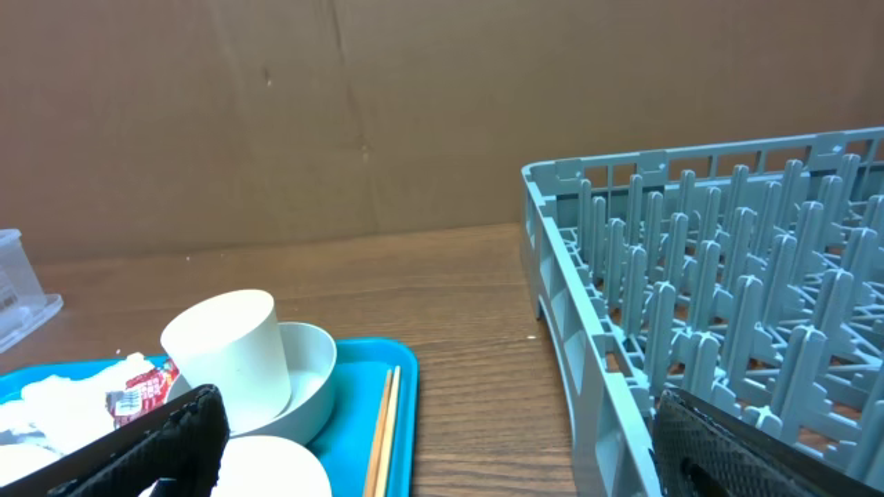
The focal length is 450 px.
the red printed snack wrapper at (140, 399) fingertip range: 36.7 cm
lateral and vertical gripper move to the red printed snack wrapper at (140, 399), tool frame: left by 24.1 cm; down by 19.0 cm
